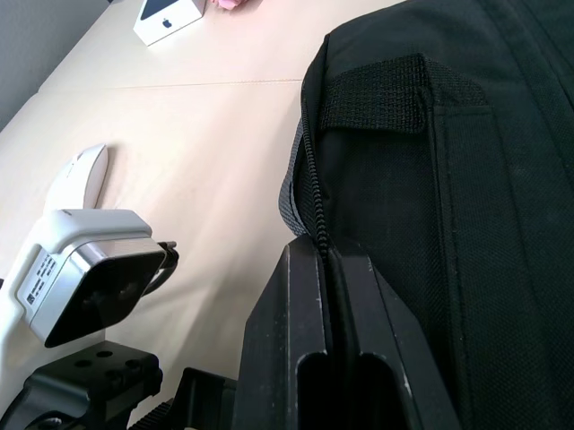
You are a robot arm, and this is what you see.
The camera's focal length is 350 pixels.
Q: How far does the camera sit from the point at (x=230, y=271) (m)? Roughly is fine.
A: 0.21 m
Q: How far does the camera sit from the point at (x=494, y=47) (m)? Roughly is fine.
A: 0.16 m
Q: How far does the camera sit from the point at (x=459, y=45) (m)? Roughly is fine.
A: 0.16 m
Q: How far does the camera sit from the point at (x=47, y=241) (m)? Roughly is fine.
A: 0.11 m
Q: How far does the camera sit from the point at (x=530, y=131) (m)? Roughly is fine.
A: 0.12 m
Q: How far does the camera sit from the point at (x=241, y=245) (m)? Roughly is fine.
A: 0.21 m
